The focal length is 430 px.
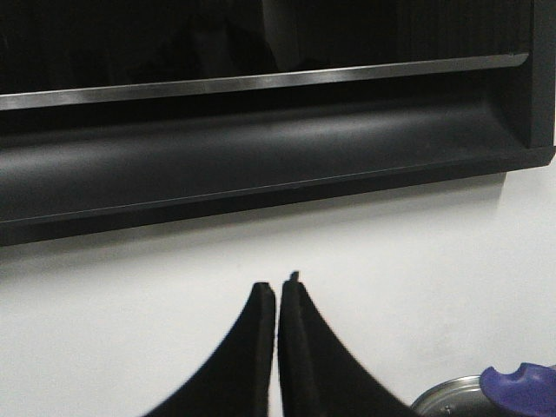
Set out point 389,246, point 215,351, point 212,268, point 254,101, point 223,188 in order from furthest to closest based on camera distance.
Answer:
point 389,246 → point 212,268 → point 254,101 → point 223,188 → point 215,351

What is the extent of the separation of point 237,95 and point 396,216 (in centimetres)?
25.3

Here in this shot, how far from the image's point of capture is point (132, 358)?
0.476 meters

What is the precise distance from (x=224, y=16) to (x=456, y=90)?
0.297m

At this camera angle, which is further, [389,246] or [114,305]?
[389,246]

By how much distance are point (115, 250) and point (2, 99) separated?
180 millimetres

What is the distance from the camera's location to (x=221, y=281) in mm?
494

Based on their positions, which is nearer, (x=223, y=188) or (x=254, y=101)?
(x=223, y=188)

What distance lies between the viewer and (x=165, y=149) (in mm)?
435

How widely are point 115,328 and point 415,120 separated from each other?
1.361ft

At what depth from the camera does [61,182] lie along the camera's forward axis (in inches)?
15.86

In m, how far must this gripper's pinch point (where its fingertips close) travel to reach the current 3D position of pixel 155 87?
0.333

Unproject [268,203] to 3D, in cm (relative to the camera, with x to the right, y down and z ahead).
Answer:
(-1.0, 1.3, 43.5)

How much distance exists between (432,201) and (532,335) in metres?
0.259

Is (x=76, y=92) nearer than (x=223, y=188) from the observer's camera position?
Yes

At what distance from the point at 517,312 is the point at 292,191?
0.401 m

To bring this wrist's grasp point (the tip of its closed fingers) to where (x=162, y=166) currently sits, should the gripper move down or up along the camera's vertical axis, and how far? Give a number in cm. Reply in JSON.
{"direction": "up", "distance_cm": 5.8}

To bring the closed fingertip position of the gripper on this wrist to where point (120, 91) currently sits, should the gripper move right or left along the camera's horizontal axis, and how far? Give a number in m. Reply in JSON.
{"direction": "left", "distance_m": 0.144}

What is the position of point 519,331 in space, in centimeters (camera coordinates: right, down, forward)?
(34.1, 19.8, 61.1)

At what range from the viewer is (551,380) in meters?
0.289

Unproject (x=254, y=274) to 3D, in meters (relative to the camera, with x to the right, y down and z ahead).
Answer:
(-0.029, 0.099, 0.504)

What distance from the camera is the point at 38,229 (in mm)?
379

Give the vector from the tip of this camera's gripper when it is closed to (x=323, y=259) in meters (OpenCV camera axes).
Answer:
(0.056, 0.051, 0.409)

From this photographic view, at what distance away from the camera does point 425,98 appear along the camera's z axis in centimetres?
52.2

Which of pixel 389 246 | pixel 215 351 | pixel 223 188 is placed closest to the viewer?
pixel 215 351

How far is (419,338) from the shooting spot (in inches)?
22.44

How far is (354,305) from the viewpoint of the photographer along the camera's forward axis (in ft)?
1.779
